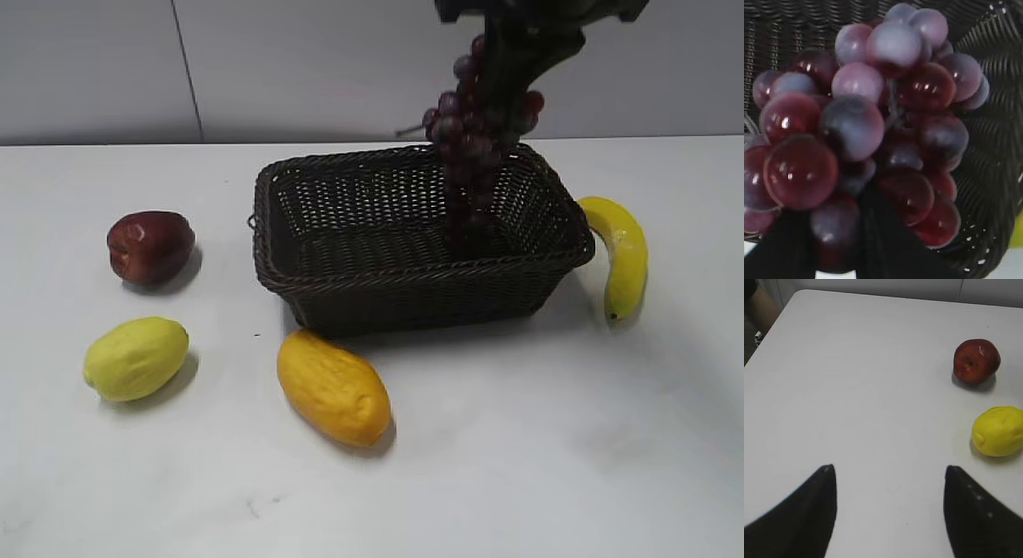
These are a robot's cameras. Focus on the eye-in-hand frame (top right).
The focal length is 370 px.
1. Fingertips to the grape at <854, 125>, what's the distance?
About 3.6 cm from the grape at <854, 125>.
